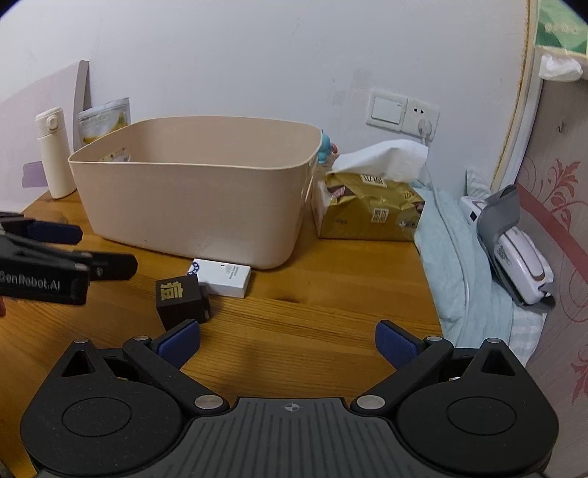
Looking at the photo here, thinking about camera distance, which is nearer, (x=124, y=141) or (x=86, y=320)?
(x=86, y=320)

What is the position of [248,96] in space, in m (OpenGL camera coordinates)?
(-0.100, 0.374, -0.548)

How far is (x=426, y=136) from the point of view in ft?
1.797

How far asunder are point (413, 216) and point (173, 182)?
27.7 cm

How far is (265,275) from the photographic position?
11.03 inches

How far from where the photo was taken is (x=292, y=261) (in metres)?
0.299

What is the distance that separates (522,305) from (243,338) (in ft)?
1.461

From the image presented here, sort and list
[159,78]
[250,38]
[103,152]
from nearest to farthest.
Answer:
[103,152], [250,38], [159,78]

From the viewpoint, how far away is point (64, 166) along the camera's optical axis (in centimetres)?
36.2

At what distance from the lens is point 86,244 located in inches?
11.41

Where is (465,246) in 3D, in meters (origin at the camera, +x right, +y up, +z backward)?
(0.255, 0.018, -0.346)

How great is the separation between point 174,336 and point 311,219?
0.953 feet

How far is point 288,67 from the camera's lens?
49.8cm

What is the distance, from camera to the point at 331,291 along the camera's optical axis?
0.270 m

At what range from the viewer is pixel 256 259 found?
0.261 m

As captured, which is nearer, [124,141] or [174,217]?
[174,217]

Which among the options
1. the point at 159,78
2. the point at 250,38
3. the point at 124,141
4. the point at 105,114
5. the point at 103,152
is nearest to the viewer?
the point at 103,152

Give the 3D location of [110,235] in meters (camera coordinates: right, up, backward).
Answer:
(-0.222, 0.029, -0.283)

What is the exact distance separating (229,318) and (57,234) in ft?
0.574

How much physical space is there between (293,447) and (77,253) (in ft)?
0.476

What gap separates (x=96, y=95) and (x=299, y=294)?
2.656 feet

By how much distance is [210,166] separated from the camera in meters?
0.193

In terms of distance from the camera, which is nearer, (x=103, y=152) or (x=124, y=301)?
(x=124, y=301)
